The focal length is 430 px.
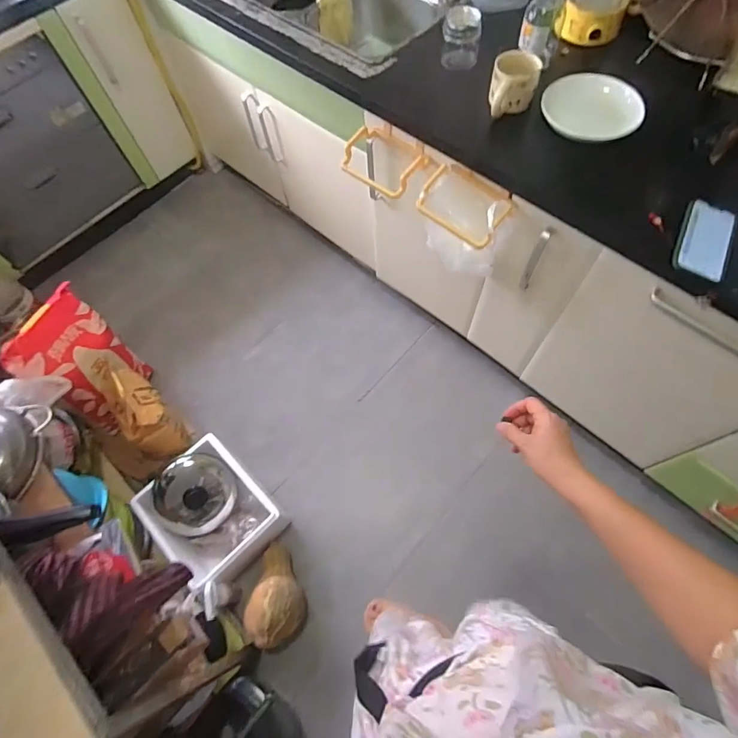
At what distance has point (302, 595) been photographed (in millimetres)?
1181

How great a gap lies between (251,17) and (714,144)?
111.4cm

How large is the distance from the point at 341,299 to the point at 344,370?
1.042ft

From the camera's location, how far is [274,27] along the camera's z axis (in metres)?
1.092

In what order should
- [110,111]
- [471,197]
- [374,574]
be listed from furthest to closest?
[110,111]
[374,574]
[471,197]

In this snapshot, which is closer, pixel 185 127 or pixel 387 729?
pixel 387 729

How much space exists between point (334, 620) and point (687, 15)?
1.668 meters

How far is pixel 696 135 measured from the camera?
0.820 meters

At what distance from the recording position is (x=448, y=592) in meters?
1.288

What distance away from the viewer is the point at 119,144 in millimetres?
1593

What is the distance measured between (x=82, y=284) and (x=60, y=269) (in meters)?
0.126

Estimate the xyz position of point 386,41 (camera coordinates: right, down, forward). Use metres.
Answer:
(0.050, -0.962, 1.264)

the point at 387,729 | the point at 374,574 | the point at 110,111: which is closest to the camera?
the point at 387,729

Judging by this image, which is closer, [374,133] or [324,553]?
[374,133]

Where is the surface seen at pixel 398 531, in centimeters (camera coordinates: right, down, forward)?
(9.3, 50.7, 134.6)

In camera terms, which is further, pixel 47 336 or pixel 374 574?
pixel 374 574

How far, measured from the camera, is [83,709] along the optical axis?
0.560 meters

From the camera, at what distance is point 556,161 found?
963 millimetres

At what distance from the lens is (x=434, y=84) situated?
0.982 metres

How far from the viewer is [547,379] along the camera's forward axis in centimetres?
127.9

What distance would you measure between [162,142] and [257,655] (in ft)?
6.040

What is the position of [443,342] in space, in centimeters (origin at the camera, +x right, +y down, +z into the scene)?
(26.5, -9.3, 152.6)

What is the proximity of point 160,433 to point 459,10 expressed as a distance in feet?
4.502
